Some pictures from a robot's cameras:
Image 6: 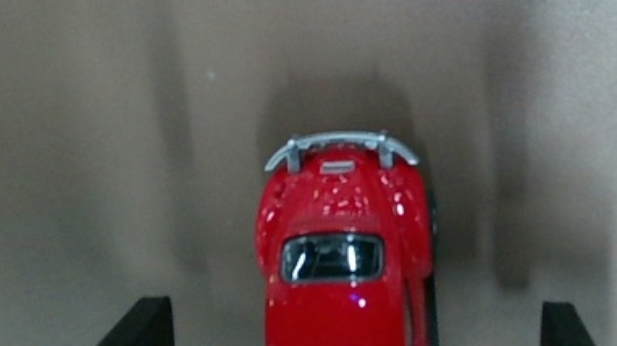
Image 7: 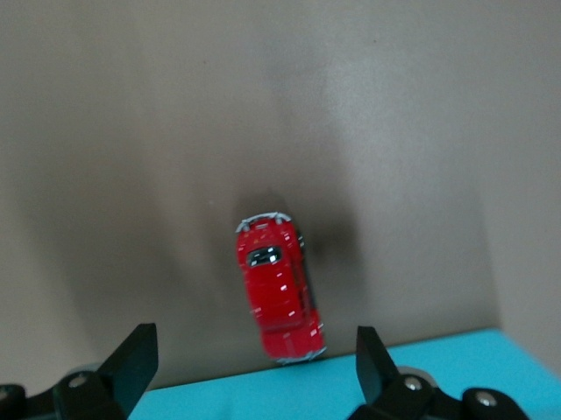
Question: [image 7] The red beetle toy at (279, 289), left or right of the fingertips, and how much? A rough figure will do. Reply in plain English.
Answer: That's 0.01 meters to the right.

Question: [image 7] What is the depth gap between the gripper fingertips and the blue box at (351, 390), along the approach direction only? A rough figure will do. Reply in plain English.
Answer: Something like 0.05 meters.

